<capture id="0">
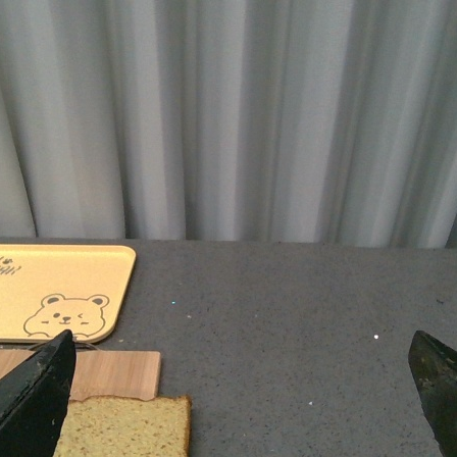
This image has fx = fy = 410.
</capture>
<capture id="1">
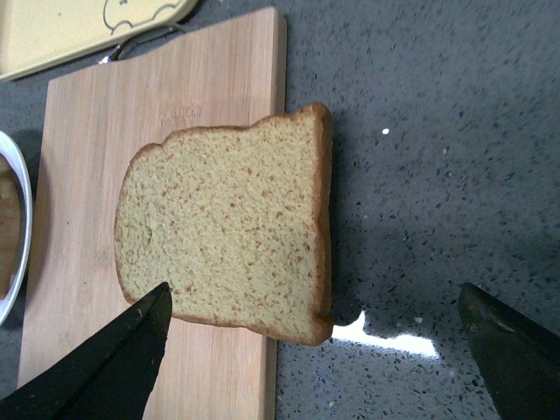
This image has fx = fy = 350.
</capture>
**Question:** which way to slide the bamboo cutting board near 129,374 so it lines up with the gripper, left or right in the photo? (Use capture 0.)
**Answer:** right

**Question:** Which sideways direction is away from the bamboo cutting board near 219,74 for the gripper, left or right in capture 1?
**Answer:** right

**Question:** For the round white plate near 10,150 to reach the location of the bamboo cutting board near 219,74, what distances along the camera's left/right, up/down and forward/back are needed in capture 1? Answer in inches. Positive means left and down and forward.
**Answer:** [-7.8, -1.3, -3.3]

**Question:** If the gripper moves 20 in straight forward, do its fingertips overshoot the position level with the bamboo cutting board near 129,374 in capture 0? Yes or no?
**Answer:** yes

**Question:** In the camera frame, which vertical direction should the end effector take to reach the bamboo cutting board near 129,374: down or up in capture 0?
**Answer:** down

